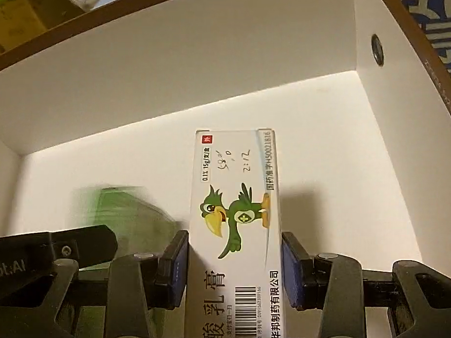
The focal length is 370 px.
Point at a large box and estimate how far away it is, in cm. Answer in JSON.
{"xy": [234, 278], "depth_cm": 12.4}
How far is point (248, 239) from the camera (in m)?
0.13
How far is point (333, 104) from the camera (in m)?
0.27
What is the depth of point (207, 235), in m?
0.13
